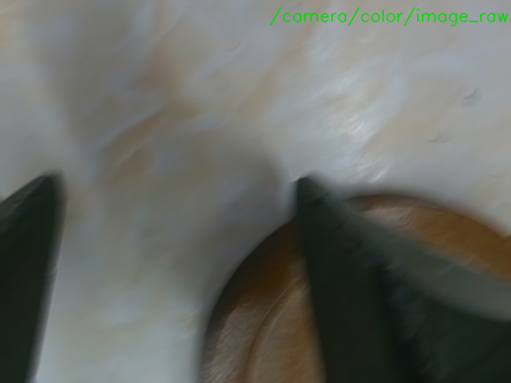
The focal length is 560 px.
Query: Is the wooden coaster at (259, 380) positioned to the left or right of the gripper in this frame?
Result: Right
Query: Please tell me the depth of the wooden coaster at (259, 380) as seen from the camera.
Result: 15.3 cm
